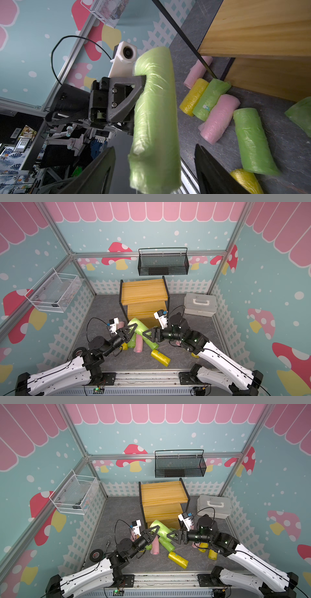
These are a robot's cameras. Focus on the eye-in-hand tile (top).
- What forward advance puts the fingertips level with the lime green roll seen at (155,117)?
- Moving straight along its axis, the tool tip reaches the level of the lime green roll seen at (155,117) after 1.5 cm.
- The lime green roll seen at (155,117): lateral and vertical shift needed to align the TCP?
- To face the lime green roll seen at (155,117) head-on, the hand should translate 0.1 cm to the right and 2.8 cm up.
